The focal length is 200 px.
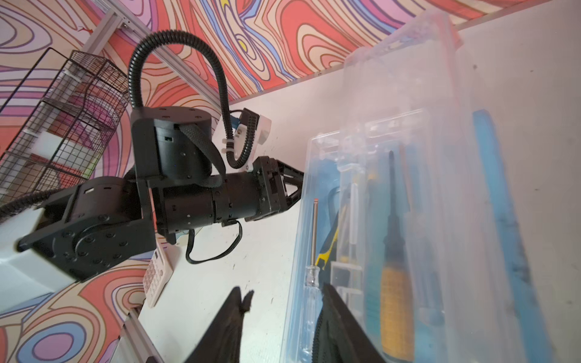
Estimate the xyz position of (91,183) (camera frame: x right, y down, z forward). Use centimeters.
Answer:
(-17.6, 0.2, 19.1)

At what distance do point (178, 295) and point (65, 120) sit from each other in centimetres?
47.6

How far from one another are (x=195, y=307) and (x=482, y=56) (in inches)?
27.18

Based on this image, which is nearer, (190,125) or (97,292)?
(190,125)

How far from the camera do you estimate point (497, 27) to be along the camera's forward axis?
310mm

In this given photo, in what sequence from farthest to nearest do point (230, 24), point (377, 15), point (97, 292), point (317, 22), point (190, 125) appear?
point (97, 292) > point (230, 24) > point (317, 22) > point (377, 15) > point (190, 125)

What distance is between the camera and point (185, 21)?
0.564 m

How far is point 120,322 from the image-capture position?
0.612 m

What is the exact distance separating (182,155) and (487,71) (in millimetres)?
425

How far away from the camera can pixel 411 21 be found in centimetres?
37.5

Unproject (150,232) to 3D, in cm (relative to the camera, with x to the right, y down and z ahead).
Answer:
(-11.9, 4.5, 18.9)

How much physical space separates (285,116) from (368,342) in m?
0.520

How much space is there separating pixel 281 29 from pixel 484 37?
38.3 cm

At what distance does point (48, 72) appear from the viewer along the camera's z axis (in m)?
0.488

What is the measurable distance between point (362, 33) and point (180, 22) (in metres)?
0.490

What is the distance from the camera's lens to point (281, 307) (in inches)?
13.47

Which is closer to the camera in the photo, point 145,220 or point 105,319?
point 145,220

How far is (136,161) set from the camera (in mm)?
172

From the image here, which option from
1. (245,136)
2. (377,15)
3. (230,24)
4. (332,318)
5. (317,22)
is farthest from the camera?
(230,24)

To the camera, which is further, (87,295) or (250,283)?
(87,295)

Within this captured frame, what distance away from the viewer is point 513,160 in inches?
9.41

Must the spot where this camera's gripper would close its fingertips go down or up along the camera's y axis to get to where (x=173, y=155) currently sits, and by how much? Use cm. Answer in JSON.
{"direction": "up", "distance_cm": 7.1}

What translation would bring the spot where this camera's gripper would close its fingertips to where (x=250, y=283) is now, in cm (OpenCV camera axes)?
(-5.6, 14.0, 30.6)

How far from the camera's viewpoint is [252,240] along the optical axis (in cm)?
44.0

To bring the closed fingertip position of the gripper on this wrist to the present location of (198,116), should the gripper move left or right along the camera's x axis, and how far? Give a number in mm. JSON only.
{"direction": "left", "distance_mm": 72}

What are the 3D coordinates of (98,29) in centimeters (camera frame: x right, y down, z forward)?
(-47.8, -37.8, 53.9)

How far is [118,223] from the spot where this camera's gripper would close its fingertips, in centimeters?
15.9
